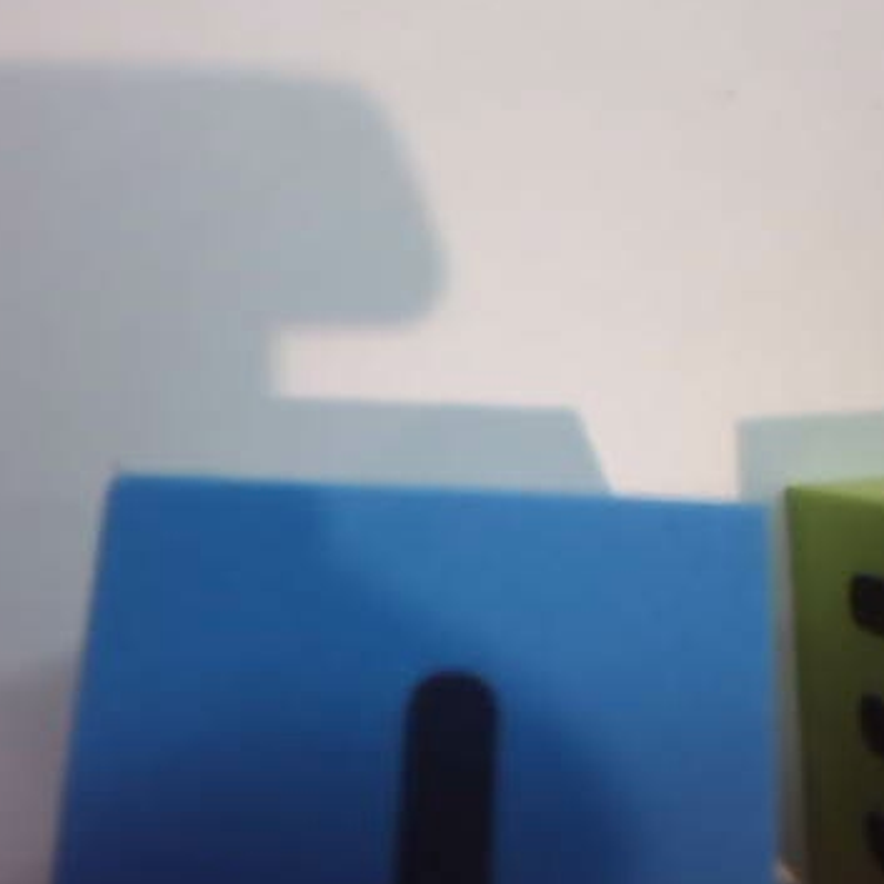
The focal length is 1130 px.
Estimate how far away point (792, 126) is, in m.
0.134
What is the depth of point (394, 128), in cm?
12.8
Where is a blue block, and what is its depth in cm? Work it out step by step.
Pixel: (284, 882)
Opposite edges: (71, 765), (770, 765)
Span in pixels = 770 − 71 = 699 px
Real span ≈ 4.7 cm
Distance from the camera = focal length × real span / span in pixels = 1130 × 4.7 / 699 = 7.6 cm
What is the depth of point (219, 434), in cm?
12.6
